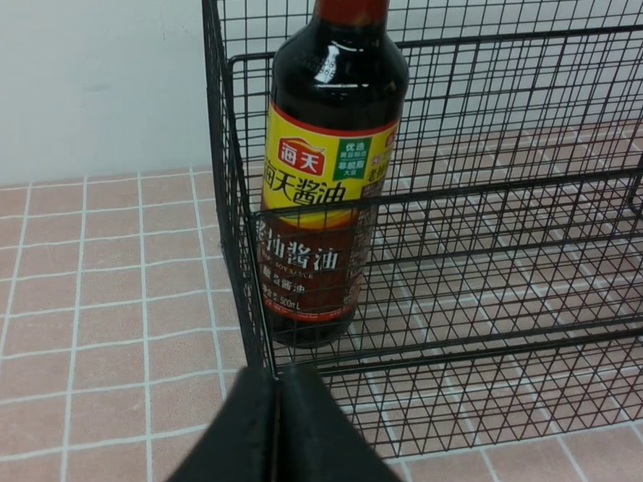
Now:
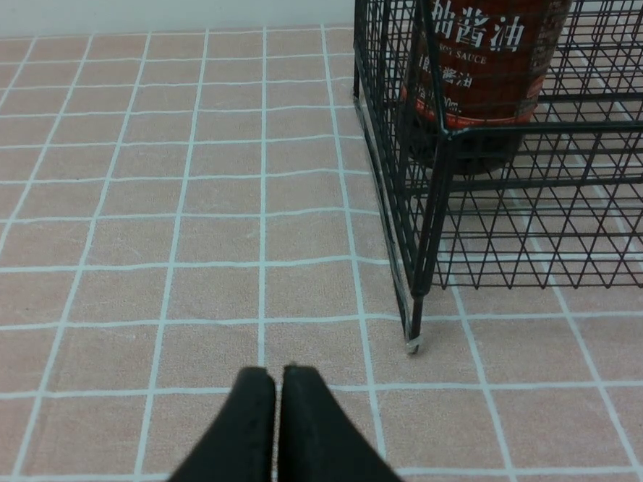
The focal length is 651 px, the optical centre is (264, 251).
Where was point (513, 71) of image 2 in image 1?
[333, 285]
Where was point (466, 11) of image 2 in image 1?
[292, 244]
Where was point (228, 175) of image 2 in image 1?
[113, 342]
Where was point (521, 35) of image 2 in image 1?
[336, 260]
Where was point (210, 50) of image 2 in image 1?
[89, 202]
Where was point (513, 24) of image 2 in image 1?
[328, 252]
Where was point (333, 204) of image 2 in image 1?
[208, 367]
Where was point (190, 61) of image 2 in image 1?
[71, 214]
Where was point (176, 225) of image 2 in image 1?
[67, 404]
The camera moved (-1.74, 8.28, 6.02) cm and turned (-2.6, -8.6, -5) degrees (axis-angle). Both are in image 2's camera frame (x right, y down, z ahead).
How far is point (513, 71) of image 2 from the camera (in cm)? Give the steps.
Match in image 1: (333, 285)
Lens distortion: small
Corrected for the turn = (333, 285) rotated by (2.6, 8.6, 5) degrees = (432, 266)
Shift in y = 266 − 71 = 195 px
Pixels from centre = 266 − 251 = 15 px
Depth = (focal length × move down − pixels from centre × move ahead) / shift = (651 × 8.28 − 15 × 6.02) / 195 = (5390.28 − 90.3) / 195 = 5299.98 / 195 = 27.2 cm
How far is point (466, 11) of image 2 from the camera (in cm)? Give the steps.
Match in image 1: (292, 244)
Lens distortion: small
Corrected for the turn = (292, 244) rotated by (2.6, 8.6, 5) degrees = (393, 221)
Shift in y = 221 − 11 = 210 px
Pixels from centre = 221 − 251 = -30 px
Depth = (focal length × move down − pixels from centre × move ahead) / shift = (651 × 8.28 − (-30) × 6.02) / 210 = (5390.28 − (-180.6)) / 210 = 5570.88 / 210 = 26.5 cm
